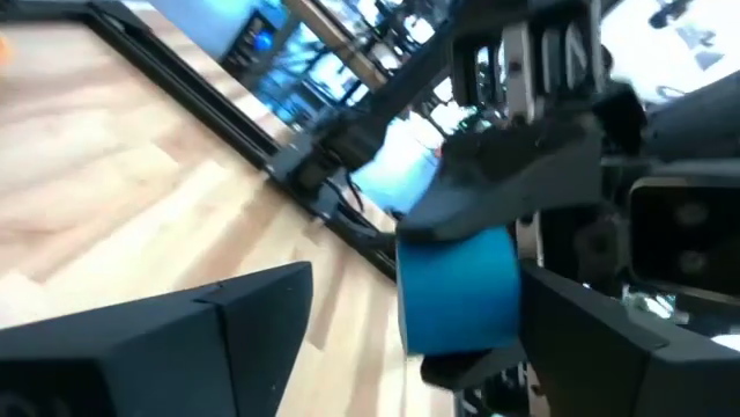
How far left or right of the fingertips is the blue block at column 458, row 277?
right by 0.5 inches
